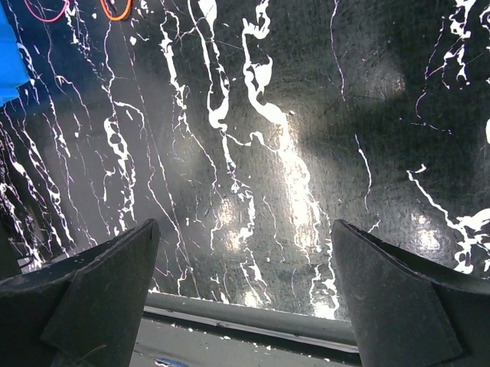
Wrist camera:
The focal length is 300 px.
**hmm, the blue bin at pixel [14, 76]... left of my hand or right?**
Left

**How far ahead of your fingertips is the blue bin, counting only the way the gripper faces? Round it.**
About 22 centimeters

